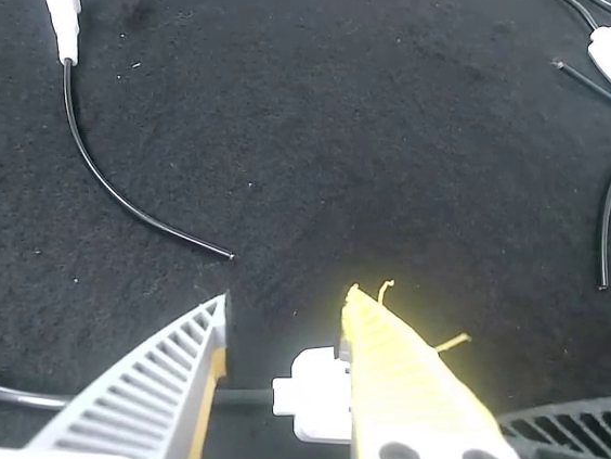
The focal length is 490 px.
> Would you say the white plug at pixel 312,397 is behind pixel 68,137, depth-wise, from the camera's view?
no
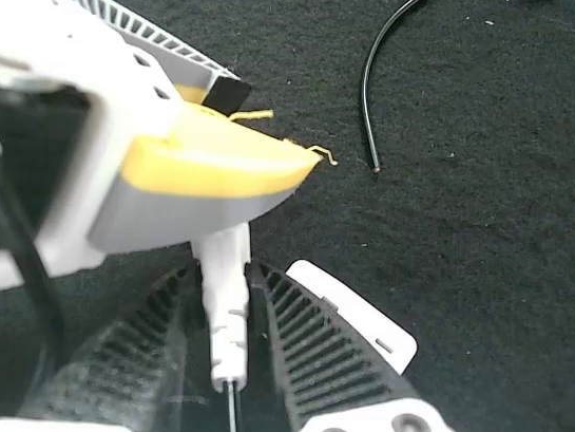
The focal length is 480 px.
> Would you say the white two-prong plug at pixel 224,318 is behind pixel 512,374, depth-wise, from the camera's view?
no
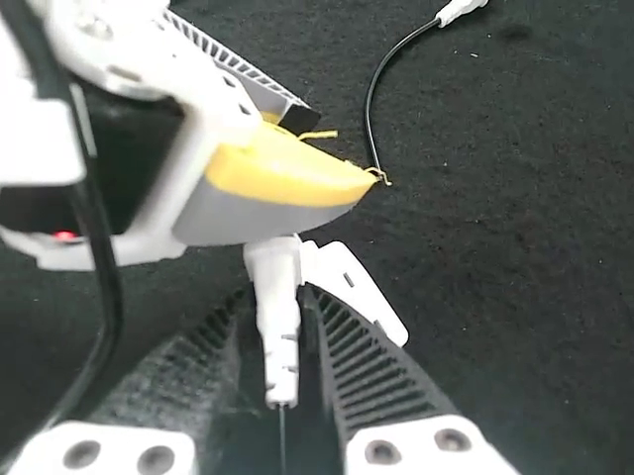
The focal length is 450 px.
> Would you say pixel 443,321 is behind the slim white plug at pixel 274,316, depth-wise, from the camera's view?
yes
